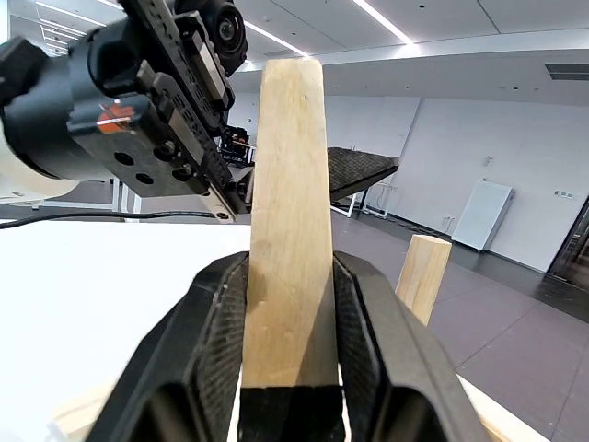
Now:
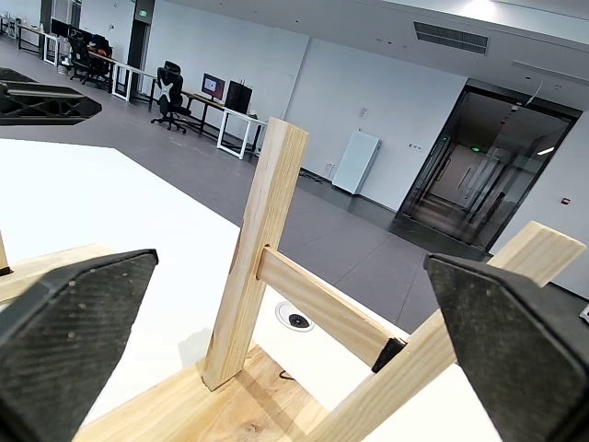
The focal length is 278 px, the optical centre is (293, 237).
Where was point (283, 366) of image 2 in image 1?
out of view
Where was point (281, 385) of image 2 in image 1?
out of view
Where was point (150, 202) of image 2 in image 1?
hidden
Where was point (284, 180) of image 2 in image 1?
[428, 293]
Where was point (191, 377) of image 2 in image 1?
out of view
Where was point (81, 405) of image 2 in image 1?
on the gripper
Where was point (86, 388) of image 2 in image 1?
on the gripper
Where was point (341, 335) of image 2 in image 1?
out of view
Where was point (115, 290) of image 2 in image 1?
on the gripper
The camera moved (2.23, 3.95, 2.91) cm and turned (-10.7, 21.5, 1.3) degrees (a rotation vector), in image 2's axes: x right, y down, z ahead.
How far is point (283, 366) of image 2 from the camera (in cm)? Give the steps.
Same point in image 1: out of view, so can't triangulate
Depth by eye ~ 29.5 cm
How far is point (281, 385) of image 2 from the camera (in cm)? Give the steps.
Same point in image 1: out of view, so can't triangulate
Depth by eye ~ 24.4 cm
